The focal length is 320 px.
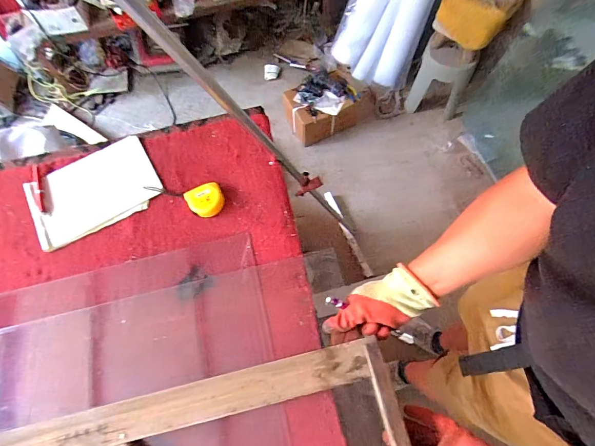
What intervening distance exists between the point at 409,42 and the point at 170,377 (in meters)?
2.03

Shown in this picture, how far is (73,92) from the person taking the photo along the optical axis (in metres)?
2.00

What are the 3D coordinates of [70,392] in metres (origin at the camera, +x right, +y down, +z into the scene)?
(-0.393, 0.294, 0.555)

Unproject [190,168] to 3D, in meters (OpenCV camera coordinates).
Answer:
(-0.237, -0.121, 0.710)

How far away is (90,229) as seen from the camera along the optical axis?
67.1 cm

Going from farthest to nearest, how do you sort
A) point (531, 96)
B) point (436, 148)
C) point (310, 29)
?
point (310, 29) > point (531, 96) > point (436, 148)

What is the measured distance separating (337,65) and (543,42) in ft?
4.32

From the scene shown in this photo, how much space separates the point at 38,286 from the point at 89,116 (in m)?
1.70

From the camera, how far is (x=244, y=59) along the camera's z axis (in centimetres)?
214.1

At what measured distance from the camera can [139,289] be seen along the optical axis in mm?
614

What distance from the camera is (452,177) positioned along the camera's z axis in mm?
1671

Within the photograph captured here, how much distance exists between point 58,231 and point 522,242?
32.63 inches

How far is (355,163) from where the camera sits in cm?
172.8

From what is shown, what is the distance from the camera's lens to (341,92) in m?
1.67

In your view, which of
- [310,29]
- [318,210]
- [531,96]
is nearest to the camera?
[318,210]

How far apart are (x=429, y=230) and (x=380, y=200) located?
0.892 ft

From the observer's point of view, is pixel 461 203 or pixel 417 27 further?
pixel 417 27

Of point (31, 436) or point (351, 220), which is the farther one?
point (351, 220)

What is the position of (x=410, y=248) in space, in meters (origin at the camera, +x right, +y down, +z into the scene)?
(0.520, 0.120, 1.479)

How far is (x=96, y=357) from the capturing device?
582mm

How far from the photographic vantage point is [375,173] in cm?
171.5

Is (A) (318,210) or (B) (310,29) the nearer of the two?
(A) (318,210)

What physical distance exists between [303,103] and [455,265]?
140.9 centimetres
